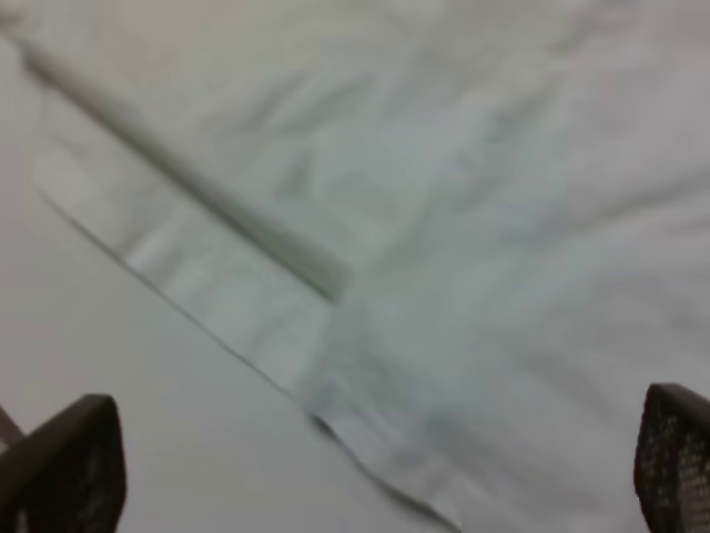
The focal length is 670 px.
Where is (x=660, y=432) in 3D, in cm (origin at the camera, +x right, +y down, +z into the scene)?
(5.0, 2.6, 10.9)

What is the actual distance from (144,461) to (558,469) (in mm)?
176

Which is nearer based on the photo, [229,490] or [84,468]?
[84,468]

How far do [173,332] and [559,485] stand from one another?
0.575 ft

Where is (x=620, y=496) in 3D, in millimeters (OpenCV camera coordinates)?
(100, 85, 253)

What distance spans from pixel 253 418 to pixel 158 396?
0.045 meters

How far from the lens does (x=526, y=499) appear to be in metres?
0.255

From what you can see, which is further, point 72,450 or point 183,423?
point 183,423

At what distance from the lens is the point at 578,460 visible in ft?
0.843

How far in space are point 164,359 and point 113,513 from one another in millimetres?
192

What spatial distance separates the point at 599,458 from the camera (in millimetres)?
257

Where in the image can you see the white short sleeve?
(444,222)

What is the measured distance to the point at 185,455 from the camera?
29.6 cm

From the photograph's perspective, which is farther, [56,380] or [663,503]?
[56,380]

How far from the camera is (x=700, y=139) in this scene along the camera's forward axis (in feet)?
0.916

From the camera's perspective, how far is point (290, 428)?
29.2cm

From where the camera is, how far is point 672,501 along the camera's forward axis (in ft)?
0.348

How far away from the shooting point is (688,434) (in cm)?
10.1
